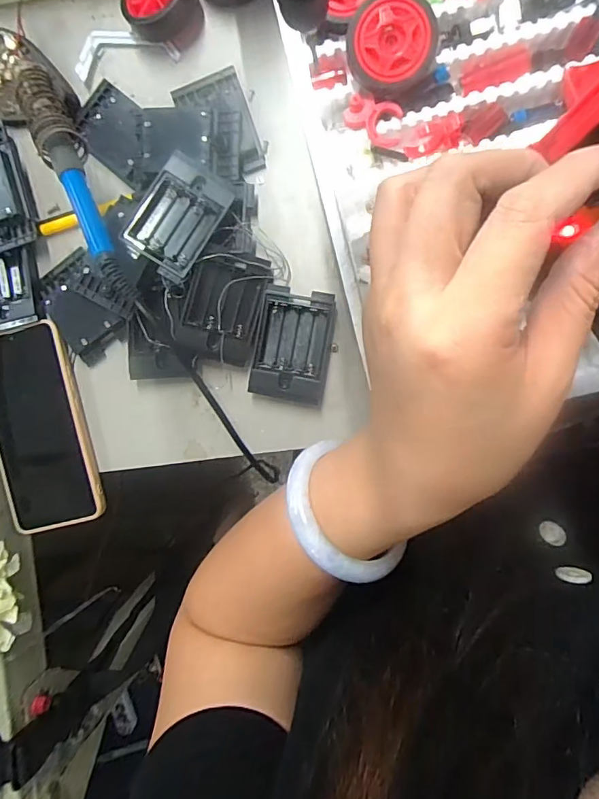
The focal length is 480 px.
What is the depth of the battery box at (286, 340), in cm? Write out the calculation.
Opposite edges: (313, 291), (292, 404)
True span ≈ 8.7 cm
Apparent span = sqrt((313 - 292)^2 + (404 - 291)^2) = 115 px
Depth = focal length * true span / apparent span = 480 * 8.7 / 115 = 36.3 cm
